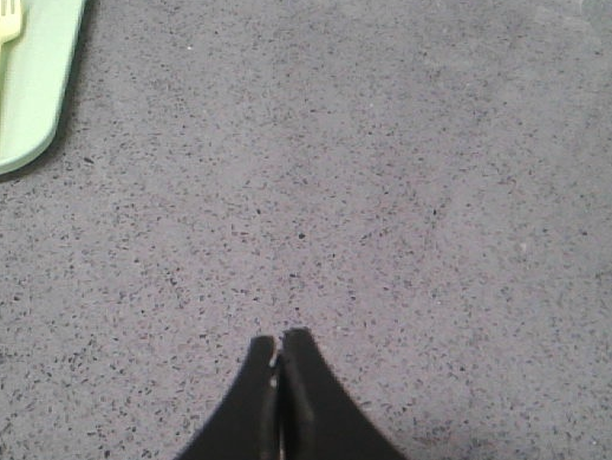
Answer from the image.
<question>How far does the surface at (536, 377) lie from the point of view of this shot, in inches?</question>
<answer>10.3 inches</answer>
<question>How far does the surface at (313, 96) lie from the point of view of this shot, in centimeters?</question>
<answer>35.9 centimeters</answer>
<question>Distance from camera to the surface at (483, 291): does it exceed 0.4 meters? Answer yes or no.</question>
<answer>no</answer>
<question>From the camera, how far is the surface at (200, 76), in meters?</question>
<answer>0.361 meters</answer>
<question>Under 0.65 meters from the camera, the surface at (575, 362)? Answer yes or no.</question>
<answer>yes</answer>
